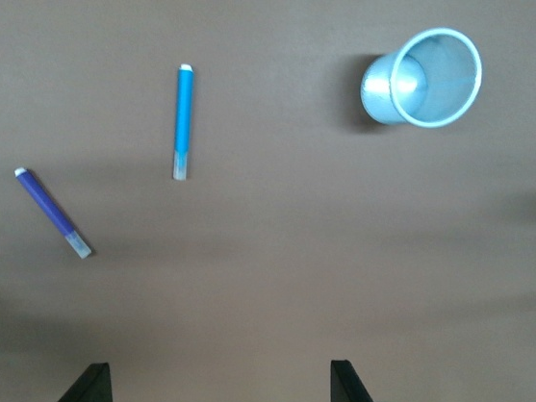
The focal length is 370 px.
Could the gripper sweep through the whole right half of the photo and hit the cup?
Yes
Suppose a grasp at the current spot misses the cup. Seen from the camera, which side of the empty grasp is the cup on, left or right?
Right
